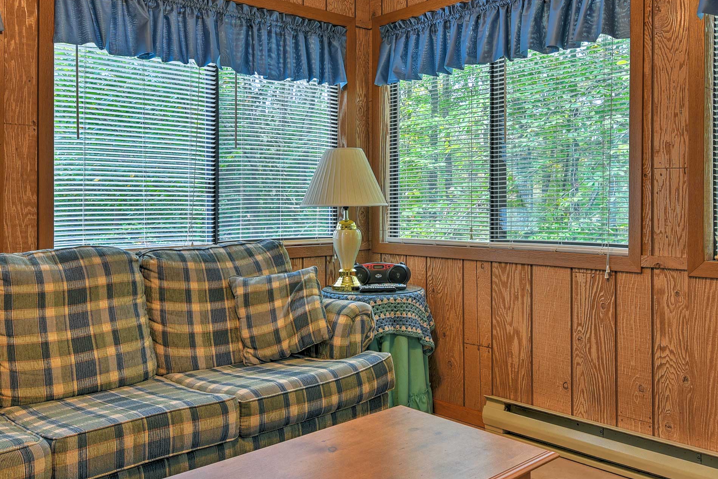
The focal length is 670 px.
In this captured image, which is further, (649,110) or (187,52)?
(187,52)

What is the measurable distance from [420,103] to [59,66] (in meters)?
1.92

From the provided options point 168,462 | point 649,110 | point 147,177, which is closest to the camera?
point 168,462

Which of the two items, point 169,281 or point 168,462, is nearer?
point 168,462

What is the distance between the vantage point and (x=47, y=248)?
3.00 m

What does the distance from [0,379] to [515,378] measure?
229 cm

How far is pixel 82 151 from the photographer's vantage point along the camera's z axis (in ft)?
10.4

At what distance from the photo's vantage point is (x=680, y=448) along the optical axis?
9.16 ft

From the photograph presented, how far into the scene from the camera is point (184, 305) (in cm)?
294

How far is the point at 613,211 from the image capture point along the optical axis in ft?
9.91

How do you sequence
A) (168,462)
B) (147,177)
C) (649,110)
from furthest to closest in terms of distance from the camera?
1. (147,177)
2. (649,110)
3. (168,462)

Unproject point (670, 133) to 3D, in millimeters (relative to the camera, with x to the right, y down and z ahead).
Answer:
(1316, -448, 2756)

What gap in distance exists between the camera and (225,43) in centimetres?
355

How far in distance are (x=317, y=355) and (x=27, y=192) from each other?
1448 millimetres

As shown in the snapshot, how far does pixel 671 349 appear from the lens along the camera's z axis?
279cm

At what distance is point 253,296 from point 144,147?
3.29 feet

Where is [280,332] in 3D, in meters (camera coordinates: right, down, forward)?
(-0.34, 0.40, 3.00)

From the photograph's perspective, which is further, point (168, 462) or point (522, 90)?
point (522, 90)

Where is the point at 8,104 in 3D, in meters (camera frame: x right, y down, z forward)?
(-1.49, -0.58, 2.92)

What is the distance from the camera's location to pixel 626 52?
2957 mm

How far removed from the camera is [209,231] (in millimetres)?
3652

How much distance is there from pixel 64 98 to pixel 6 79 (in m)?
0.26

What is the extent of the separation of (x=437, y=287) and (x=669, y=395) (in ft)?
4.57
